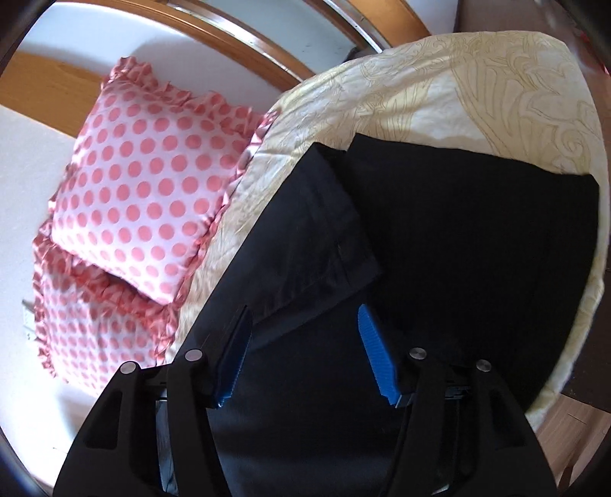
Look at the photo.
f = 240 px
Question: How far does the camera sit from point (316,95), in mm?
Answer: Roughly 257 mm from the viewpoint.

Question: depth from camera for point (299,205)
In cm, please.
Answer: About 18.0 cm.

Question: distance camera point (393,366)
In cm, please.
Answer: 6.8 cm or so.

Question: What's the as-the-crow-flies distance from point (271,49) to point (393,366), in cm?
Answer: Looks like 278.0 cm.

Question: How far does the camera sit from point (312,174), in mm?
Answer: Point (312,174) sits about 176 mm away.

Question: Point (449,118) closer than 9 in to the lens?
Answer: Yes

